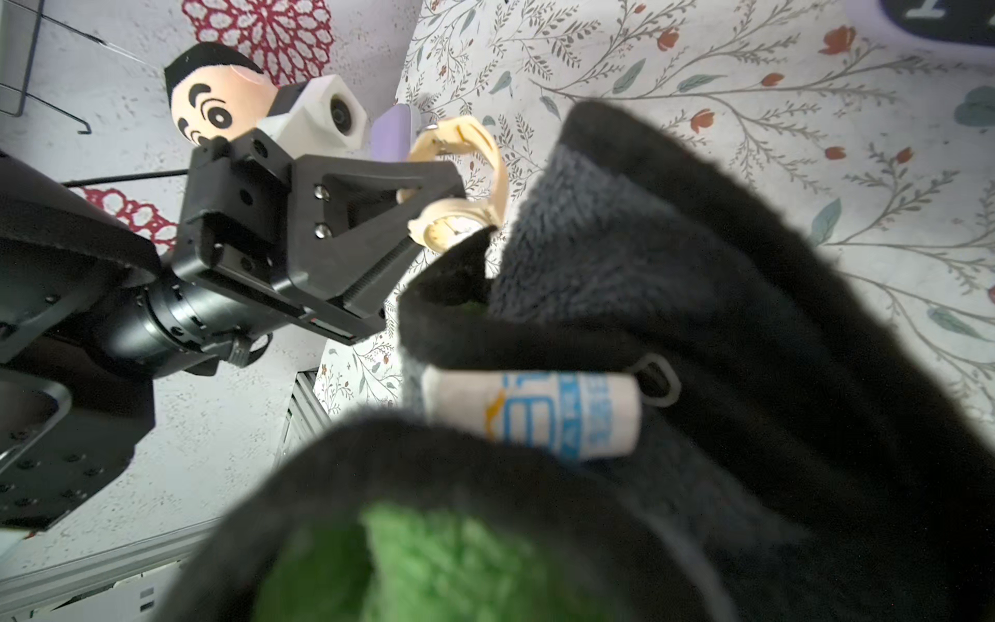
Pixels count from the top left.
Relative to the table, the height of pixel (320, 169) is 21 cm.
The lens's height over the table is 28 cm.
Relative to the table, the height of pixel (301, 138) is 21 cm.
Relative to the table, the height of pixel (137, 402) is 25 cm.
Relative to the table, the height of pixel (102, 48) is 29 cm.
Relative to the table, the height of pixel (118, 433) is 26 cm.
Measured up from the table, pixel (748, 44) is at 0 cm.
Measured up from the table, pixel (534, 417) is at 23 cm.
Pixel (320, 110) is 20 cm above the table.
